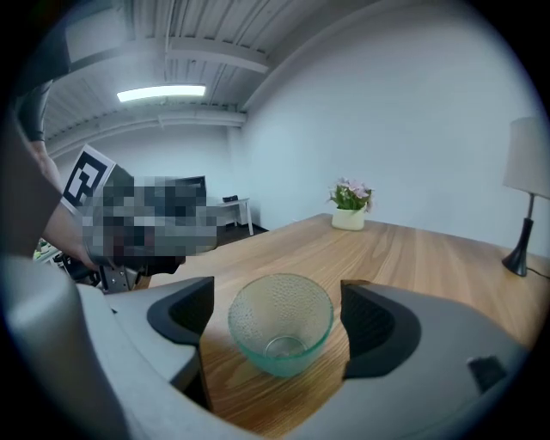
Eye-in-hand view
Tell me the distance between the spot at 393,234 and the spot at 364,288. Answer in cm. Reply in plain English. Answer: The distance of the spot at 393,234 from the spot at 364,288 is about 46 cm.
the depth at the spot at 231,205? Answer in cm. Reply in plain English. Answer: The spot at 231,205 sits 311 cm from the camera.
What distance is the spot at 220,101 from the camera at? Answer in cm. Reply in plain English. Answer: The distance between the lens and the spot at 220,101 is 214 cm.
Estimate the distance between the camera and the spot at 364,288. Answer in cm. Reply in plain English. Answer: Looking through the camera, the spot at 364,288 is about 6 cm away.
Compute the norm of the vector from the spot at 364,257 to the spot at 229,135. Answer in cm. Reply in plain English. Answer: The direct distance between the spot at 364,257 and the spot at 229,135 works out to 313 cm.
Would the spot at 229,135 be farther from the viewpoint than the spot at 393,234? Answer yes or no. Answer: Yes.
Tell me whether the spot at 364,257 is closer to the camera than the spot at 159,171. Answer yes or no. Answer: Yes.
